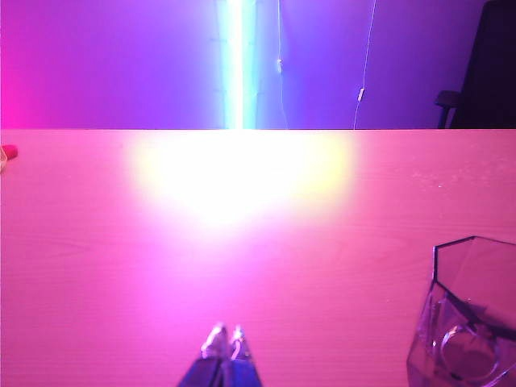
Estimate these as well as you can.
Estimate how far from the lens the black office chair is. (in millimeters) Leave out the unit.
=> 1558
